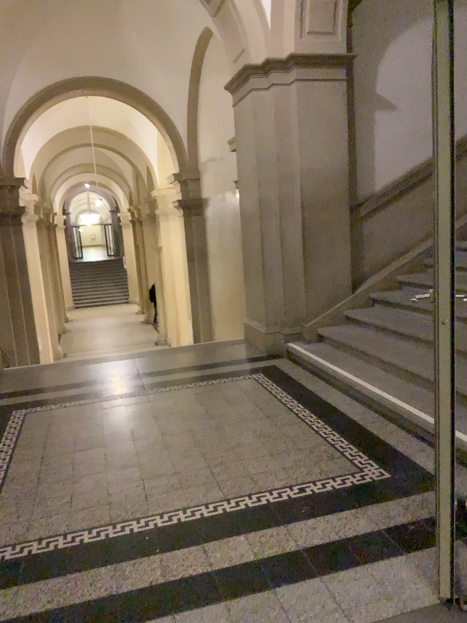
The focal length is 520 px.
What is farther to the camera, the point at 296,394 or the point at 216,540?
the point at 296,394

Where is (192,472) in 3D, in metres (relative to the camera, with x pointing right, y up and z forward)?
(-0.24, -0.99, 3.07)

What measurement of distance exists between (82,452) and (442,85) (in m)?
2.97

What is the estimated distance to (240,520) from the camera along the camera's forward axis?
2545 mm

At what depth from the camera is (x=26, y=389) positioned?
4.91 meters

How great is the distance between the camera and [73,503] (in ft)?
9.18

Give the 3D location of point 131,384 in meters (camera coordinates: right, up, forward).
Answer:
(-0.95, -0.75, 4.86)

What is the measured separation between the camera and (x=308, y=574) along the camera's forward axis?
213 centimetres

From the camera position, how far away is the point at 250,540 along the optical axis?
7.77 feet

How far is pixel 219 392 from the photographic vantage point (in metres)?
4.51

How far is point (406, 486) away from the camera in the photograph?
2.76 meters

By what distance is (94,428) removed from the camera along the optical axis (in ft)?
12.6

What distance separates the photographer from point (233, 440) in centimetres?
349

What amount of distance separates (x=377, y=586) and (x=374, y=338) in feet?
9.80

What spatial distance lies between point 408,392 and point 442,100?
2.59 metres

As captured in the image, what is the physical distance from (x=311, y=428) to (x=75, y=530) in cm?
171

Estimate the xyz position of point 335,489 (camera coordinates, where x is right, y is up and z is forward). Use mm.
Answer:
(555, -992, 2783)

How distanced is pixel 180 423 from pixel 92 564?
1.61 meters

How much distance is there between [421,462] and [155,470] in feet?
5.04
